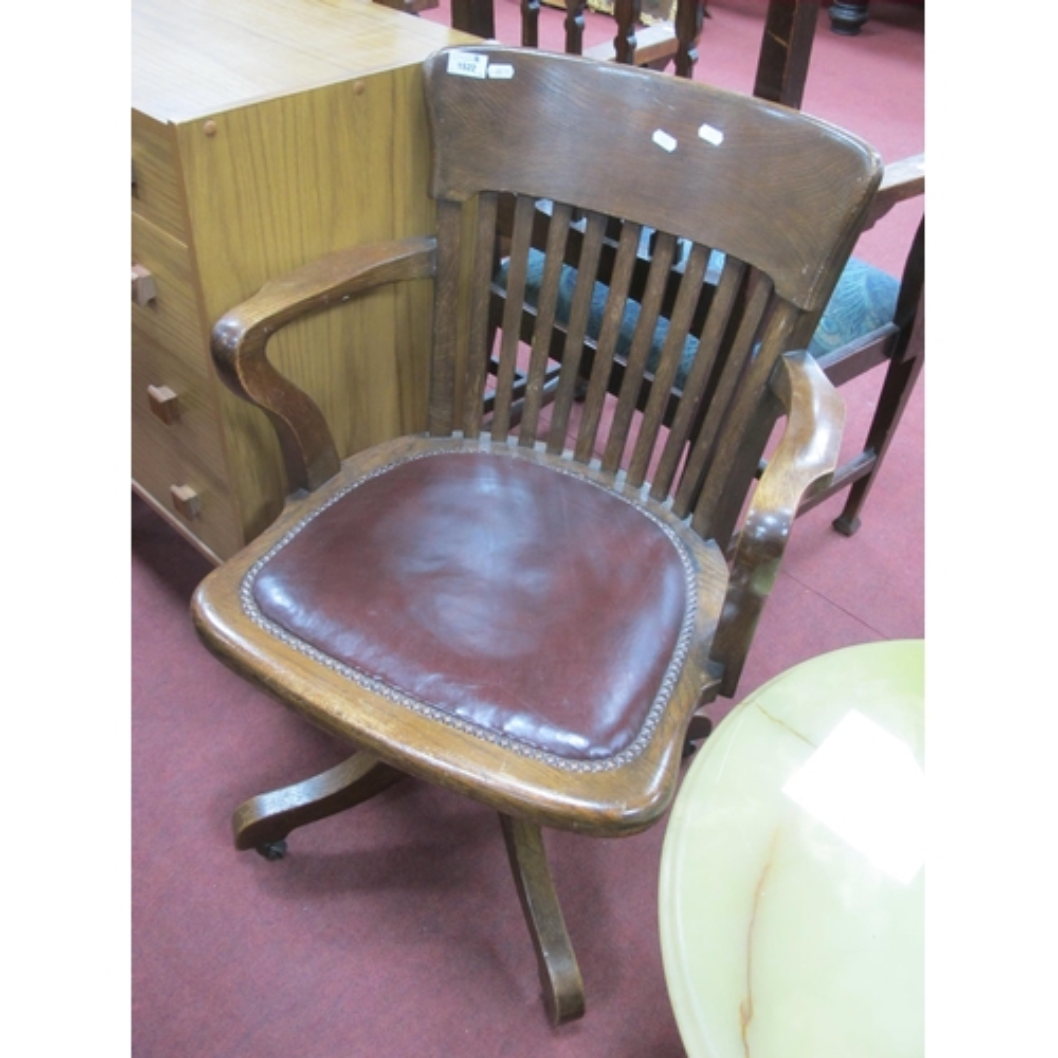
### closer one? the brown leather seat cushion at (489, 599) / the blue upholstered seat at (832, 331)
The brown leather seat cushion, it seems.

### Of the cruciform chair base at (517, 836) and the curved arm support at (779, 504), which is a longer way from the camera?
It's the cruciform chair base.

### The brown leather seat cushion at (489, 599) — real length in m? A rough figure will do.
That's around 0.4 meters.

### What's the span of the blue upholstered seat at (832, 331) along its longest direction in m? A rough figure will do.
0.5 meters.

### Exceeds 1 meter in width: the oak swivel office chair at (557, 511)? (Y/N)
N

### How far off is the oak swivel office chair at (557, 511) from the curved arm support at (779, 504) in m? A rough figure will do.
Roughly 0.3 meters in a straight line.

### will need to grip the slatted chair back at (654, 191), how wide is it
(Unit: m) A rough figure will do.
About 0.5 meters, judging by the image.

